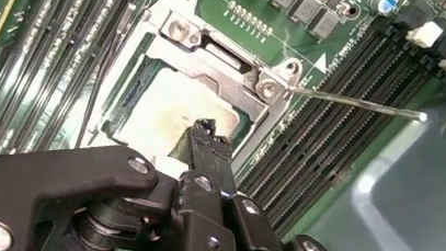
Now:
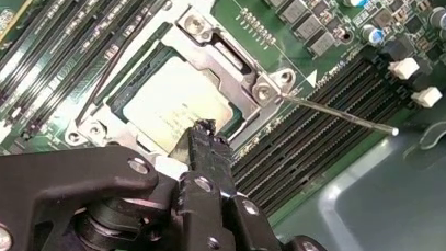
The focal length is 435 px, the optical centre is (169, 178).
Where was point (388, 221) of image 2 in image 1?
[434, 211]
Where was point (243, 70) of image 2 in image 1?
[242, 69]
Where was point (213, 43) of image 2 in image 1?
[203, 46]
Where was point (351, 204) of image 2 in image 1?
[387, 194]
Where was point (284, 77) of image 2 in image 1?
[289, 68]
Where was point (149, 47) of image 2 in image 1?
[135, 63]
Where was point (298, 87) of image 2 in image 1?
[307, 76]
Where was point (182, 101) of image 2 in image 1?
[181, 113]
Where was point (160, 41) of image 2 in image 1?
[145, 54]
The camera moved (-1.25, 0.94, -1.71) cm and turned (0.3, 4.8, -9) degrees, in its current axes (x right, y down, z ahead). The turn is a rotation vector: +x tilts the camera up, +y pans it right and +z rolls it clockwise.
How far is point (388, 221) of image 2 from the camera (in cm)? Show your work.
Same point in image 1: (434, 211)
Lens distortion: small
Corrected for the turn = (434, 211) rotated by (-0.3, -4.8, 9) degrees = (379, 248)
Shift in y = 248 - 221 = 27 px
Pixels from centre = 248 - 178 = 70 px
Depth = (focal length * move down - pixels from centre * move ahead) / shift = (435 * 0.94 - 70 * (-1.71)) / 27 = (408.9 - (-119.7)) / 27 = 528.6 / 27 = 19.6 cm
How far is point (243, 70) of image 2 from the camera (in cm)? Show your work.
Same point in image 1: (242, 69)
Lens distortion: small
Corrected for the turn = (242, 69) rotated by (-0.3, -4.8, 9) degrees = (221, 82)
Shift in x = 221 - 243 = -22 px
Pixels from centre = 221 - 169 = 52 px
Depth = (focal length * move right - pixels from centre * move ahead) / shift = (435 * (-1.25) - 52 * (-1.71)) / (-22) = (-543.75 - (-88.92)) / (-22) = -454.83 / (-22) = 20.7 cm
